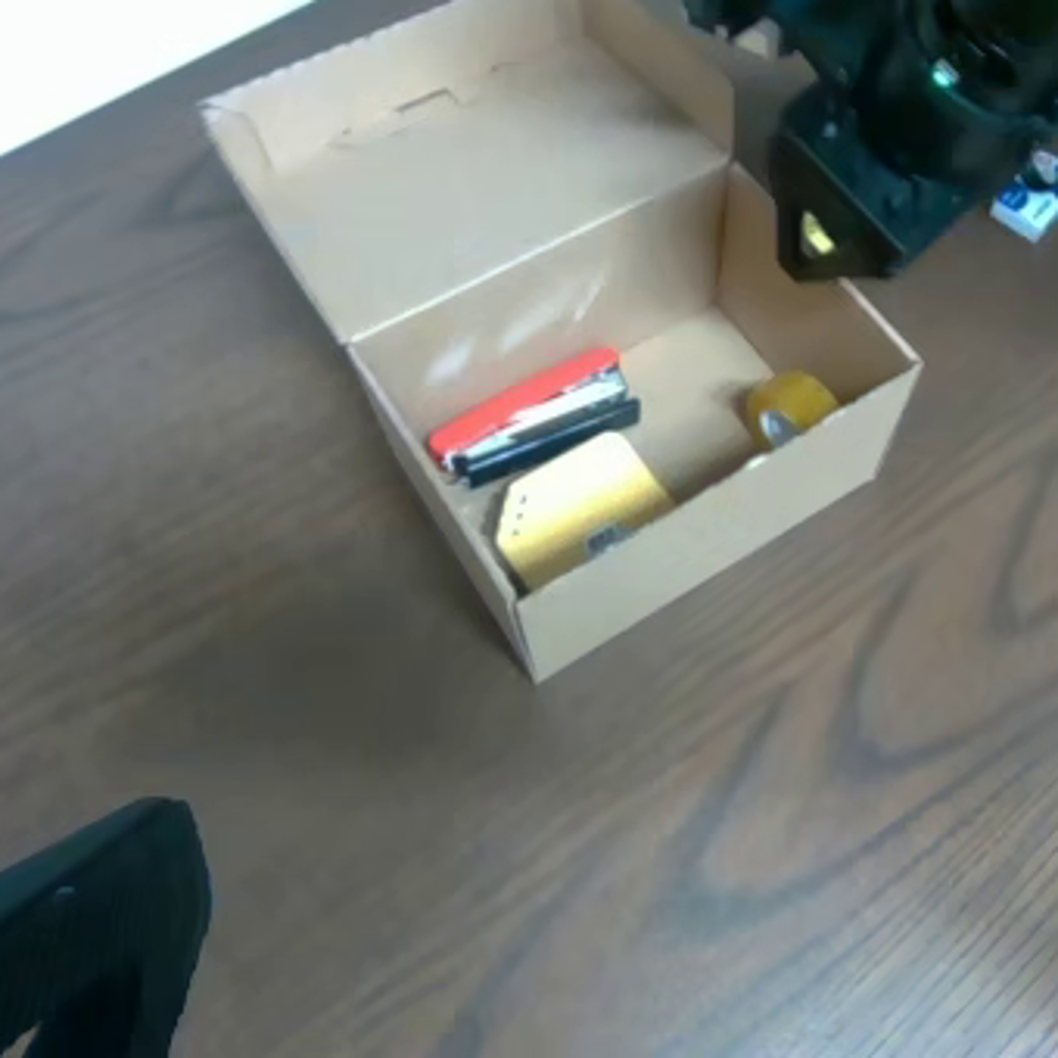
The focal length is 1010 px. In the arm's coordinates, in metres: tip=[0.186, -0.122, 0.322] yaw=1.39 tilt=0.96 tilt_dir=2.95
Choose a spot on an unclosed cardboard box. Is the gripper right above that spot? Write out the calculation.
Unclosed cardboard box: at (511, 213)
Spot straight below the gripper: (641, 1004)
Offset right in the image ≈ -0.061 m
Offset up in the image ≈ 0.307 m
Image right, in the arm's axes = (cos(yaw), sin(yaw)) = (cos(1.39), sin(1.39)) = (0.180, 0.984)
Image up, in the arm's axes = (-sin(yaw), cos(yaw)) = (-0.984, 0.180)
Move = offset right * image right + offset up * image up = -0.061 * (0.180, 0.984) + 0.307 * (-0.984, 0.180) = (-0.313, -0.005) m
New position = tip + move = (0.186, -0.122) + (-0.313, -0.005) = (-0.127, -0.127) m
Distance to move = sqrt((-0.313)^2 + (-0.005)^2) = 0.313 m
Lined up (within 0.02 m)? 0.313 >= 0.02, so no
